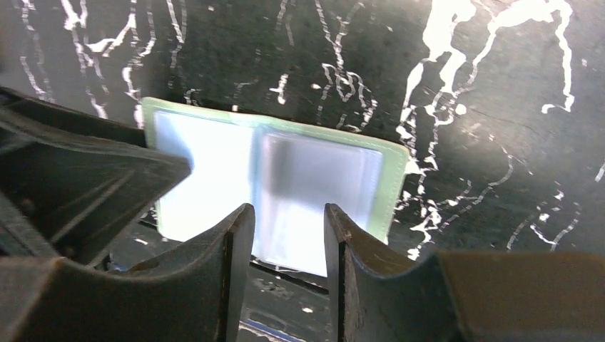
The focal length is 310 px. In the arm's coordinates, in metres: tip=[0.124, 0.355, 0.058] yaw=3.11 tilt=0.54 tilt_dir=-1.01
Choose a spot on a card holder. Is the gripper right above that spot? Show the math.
Card holder: at (286, 167)
Where the gripper would land: (307, 181)
Error right in the image ≈ -0.012 m
Error up in the image ≈ 0.007 m
Image right, in the arm's axes = (cos(yaw), sin(yaw)) = (cos(3.11), sin(3.11)) = (-1.000, 0.032)
Image up, in the arm's axes = (-sin(yaw), cos(yaw)) = (-0.032, -1.000)
Move = error right × image right + error up × image up = -0.012 × (-1.000, 0.032) + 0.007 × (-0.032, -1.000) = (0.012, -0.007) m
Goal = tip + move = (0.124, 0.355) + (0.012, -0.007) = (0.136, 0.348) m
Length of the move = √(0.012² + (-0.007)²) = 0.014 m
Lined up (within 0.02 m)? 0.014 < 0.02, so yes
